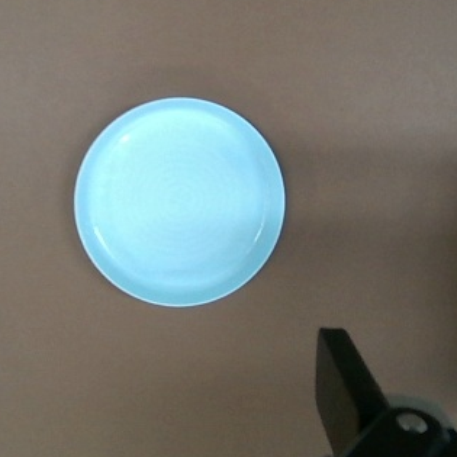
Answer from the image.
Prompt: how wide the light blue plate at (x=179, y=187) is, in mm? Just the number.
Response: 186

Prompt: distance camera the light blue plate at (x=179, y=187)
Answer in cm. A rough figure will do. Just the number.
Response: 51

